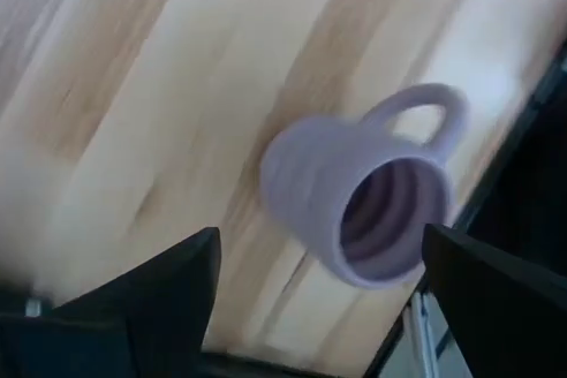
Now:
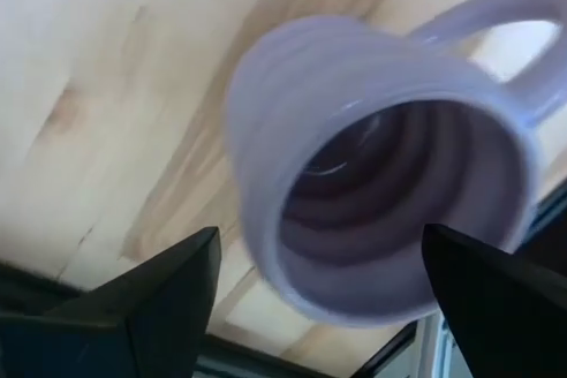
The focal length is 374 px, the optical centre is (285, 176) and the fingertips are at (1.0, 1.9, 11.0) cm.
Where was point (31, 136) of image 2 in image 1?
[125, 225]
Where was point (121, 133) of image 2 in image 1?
[186, 210]
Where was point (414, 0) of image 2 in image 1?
[359, 95]
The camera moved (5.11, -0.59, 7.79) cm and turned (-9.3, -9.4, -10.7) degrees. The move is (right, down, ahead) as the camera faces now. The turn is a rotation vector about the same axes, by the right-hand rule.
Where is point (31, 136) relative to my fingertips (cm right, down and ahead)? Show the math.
Match in image 1: (125, 225)
Lens distortion: small
Without the rotation = (125, 225) rotated by (9.3, 9.4, 10.7) degrees = (193, 140)
Parallax in x = 193 − 31 = 162 px
Pixels from centre = 193 − 285 = -92 px
Depth = (focal length × move right − pixels from centre × move ahead) / parallax = (374 × 5.11 − (-92) × 7.79) / 162 = (1911.14 − (-716.68)) / 162 = 2627.82 / 162 = 16.2 cm
Right of the camera = (x − centre x) × depth / focal length = (31 − 285) × 16.2 / 374 = -11.0 cm
Down from the camera = (y − centre y) × depth / focal length = (136 − 176) × 16.2 / 374 = -1.7 cm
From the fingertips = (right, down, depth) − fingertips = (-11.0, -1.7, 16.2) − (1.0, 1.9, 11.0) = (-12.0, -3.6, 5.2) cm
If I closed now, would that point be between the fingertips? no
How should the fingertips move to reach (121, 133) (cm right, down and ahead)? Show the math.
Match in image 1: (186, 210)
Lens distortion: small
Without the rotation = (186, 210) rotated by (9.3, 9.4, 10.7) degrees = (250, 136)
Parallax in x = 250 − 121 = 129 px
Pixels from centre = 250 − 285 = -35 px
Depth = (focal length × move right − pixels from centre × move ahead) / parallax = (374 × 5.11 − (-35) × 7.79) / 129 = (1911.14 − (-272.65)) / 129 = 2183.79 / 129 = 16.9 cm
Right of the camera = (x − centre x) × depth / focal length = (121 − 285) × 16.9 / 374 = -7.4 cm
Down from the camera = (y − centre y) × depth / focal length = (133 − 176) × 16.9 / 374 = -1.9 cm
From the fingertips = (right, down, depth) − fingertips = (-7.4, -1.9, 16.9) − (1.0, 1.9, 11.0) = (-8.4, -3.8, 5.9) cm
If I closed now, would that point be between the fingertips? no
